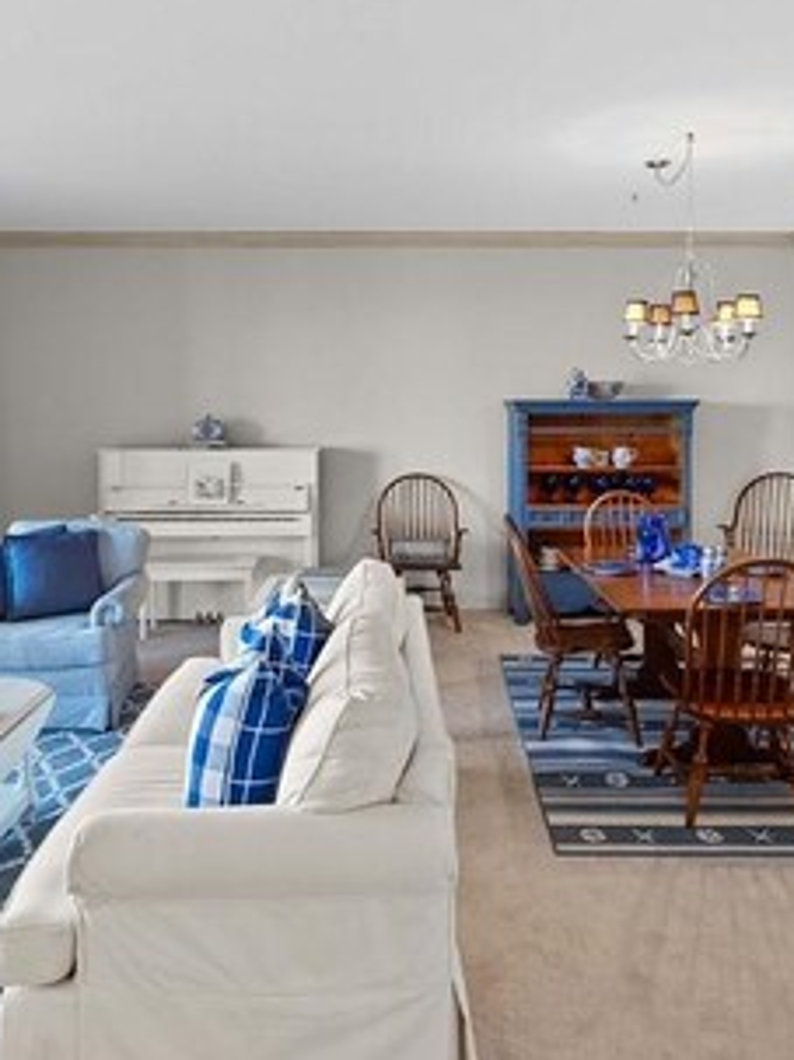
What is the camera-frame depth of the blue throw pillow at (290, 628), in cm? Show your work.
Opposite edges: (299, 577), (256, 656)
Real size parallel to the image plane ≈ 24.3 cm
Size in the image = √((299 − 256)² + (656 − 577)²) = 90 px
Focal length ≈ 930 px
Depth = focal length × real size ÷ size in the image = 930 × 24.3 ÷ 90 = 251.1 cm
